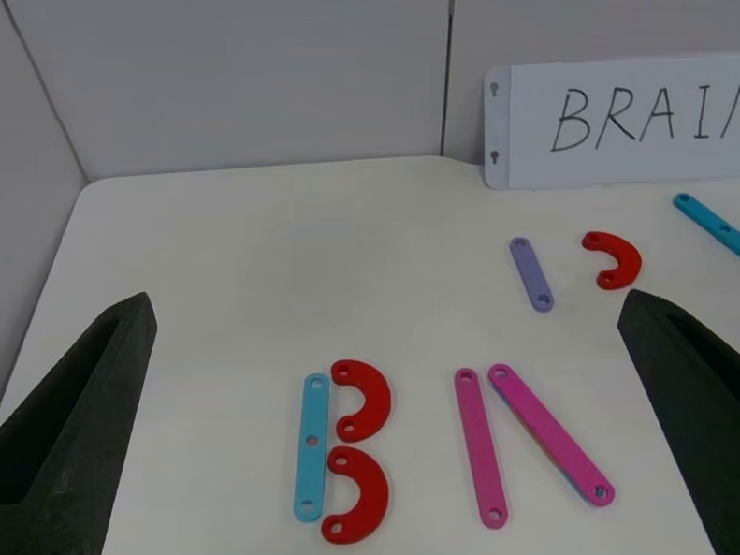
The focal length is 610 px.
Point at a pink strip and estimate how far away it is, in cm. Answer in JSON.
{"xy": [562, 450], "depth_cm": 41.7}
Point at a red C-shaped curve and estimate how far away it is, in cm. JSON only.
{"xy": [600, 241], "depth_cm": 53.9}
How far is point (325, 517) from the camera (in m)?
0.412
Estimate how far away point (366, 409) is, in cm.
45.1
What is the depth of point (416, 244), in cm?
56.3
